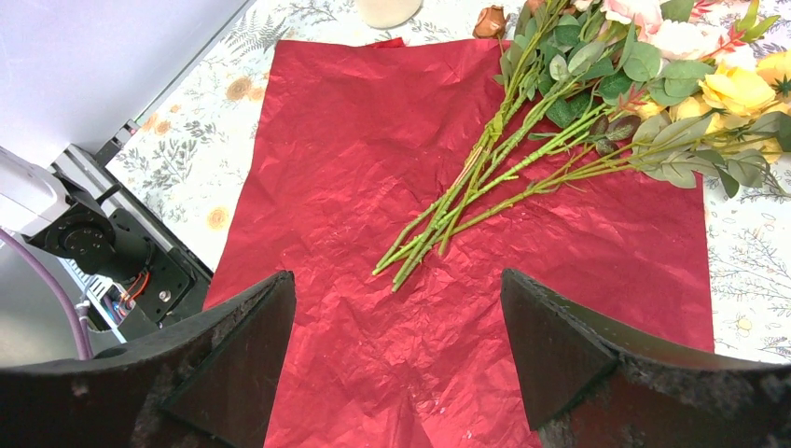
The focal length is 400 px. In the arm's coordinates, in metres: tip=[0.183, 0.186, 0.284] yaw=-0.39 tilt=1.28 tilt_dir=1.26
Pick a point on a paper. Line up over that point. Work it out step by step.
Paper: pixel (399, 377)
Where the gripper would land: (475, 350)
Error right in the picture ≈ -0.076 m
Error up in the picture ≈ -0.025 m
Picture right, in the arm's axes = (cos(yaw), sin(yaw)) = (cos(-0.39), sin(-0.39)) = (0.925, -0.380)
Picture up, in the arm's axes = (-sin(yaw), cos(yaw)) = (0.380, 0.925)
Move = error right × picture right + error up × picture up = -0.076 × (0.925, -0.380) + (-0.025) × (0.380, 0.925) = (-0.080, 0.006) m
Goal = tip + move = (0.183, 0.186) + (-0.080, 0.006) = (0.103, 0.192) m
Distance to move = √((-0.080)² + 0.006²) = 0.080 m
Lined up before moving (within 0.02 m)? 0.080 ≥ 0.02, so no
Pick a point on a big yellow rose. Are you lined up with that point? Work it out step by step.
Big yellow rose: pixel (737, 92)
Where the gripper would land: (475, 350)
Error right in the picture ≈ 0.259 m
Error up in the picture ≈ 0.211 m
Picture right, in the arm's axes = (cos(yaw), sin(yaw)) = (cos(-0.39), sin(-0.39)) = (0.925, -0.380)
Picture up, in the arm's axes = (-sin(yaw), cos(yaw)) = (0.380, 0.925)
Move = error right × picture right + error up × picture up = 0.259 × (0.925, -0.380) + 0.211 × (0.380, 0.925) = (0.320, 0.097) m
Goal = tip + move = (0.183, 0.186) + (0.320, 0.097) = (0.503, 0.283) m
Distance to move = √(0.320² + 0.097²) = 0.334 m
Lined up (within 0.02 m)? 0.334 ≥ 0.02, so no
